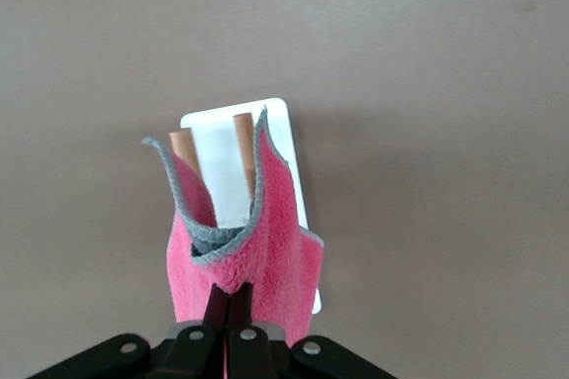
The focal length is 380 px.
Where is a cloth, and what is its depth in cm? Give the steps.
Location: (270, 253)
Endpoints: (168, 248), (297, 224)
Span in the image = √((297 − 168)² + (248 − 224)²) = 131 px
Physical span ≈ 6.4 cm
Depth = focal length × physical span / span in the image = 380 × 6.4 / 131 = 18.6 cm
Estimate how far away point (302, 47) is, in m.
0.361
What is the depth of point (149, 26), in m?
0.366
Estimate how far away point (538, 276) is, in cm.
39.9
